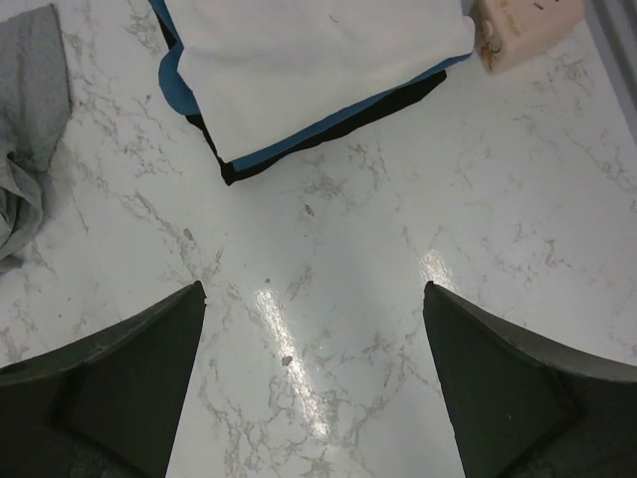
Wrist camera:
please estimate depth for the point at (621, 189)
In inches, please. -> about 12.8 in
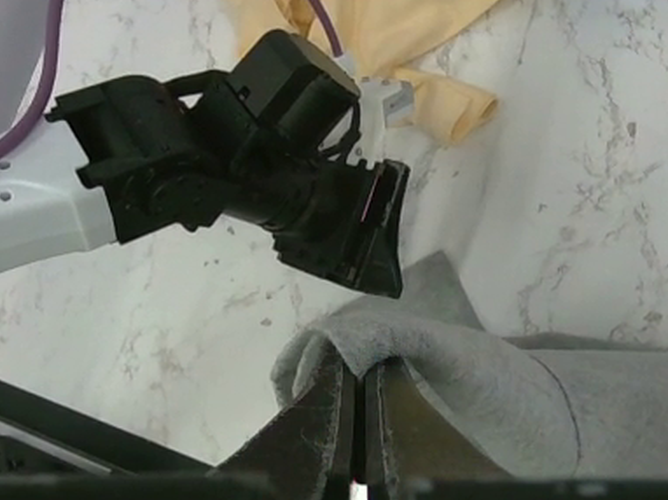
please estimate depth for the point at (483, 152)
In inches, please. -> about 24.2 in
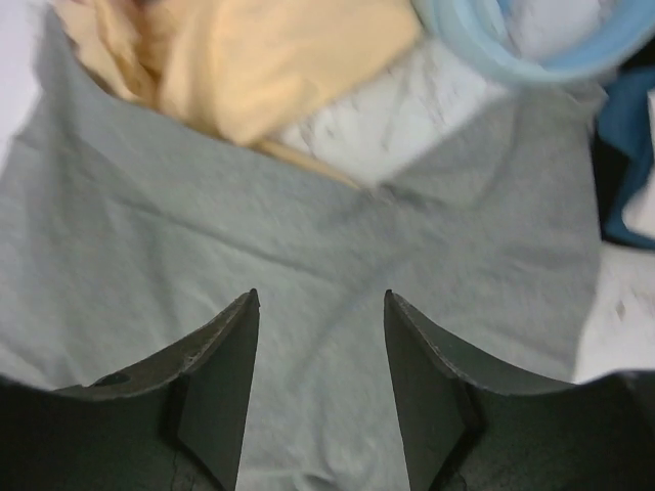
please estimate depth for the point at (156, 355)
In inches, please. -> about 3.6 in
